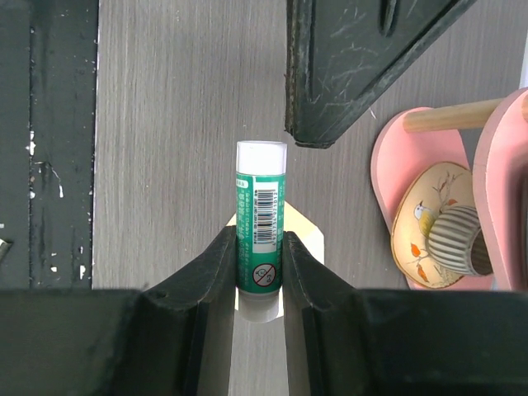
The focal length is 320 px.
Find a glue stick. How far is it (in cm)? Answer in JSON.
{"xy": [261, 160], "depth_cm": 11.6}
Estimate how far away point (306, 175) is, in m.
0.459
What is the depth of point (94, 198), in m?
0.367
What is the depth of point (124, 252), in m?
0.385
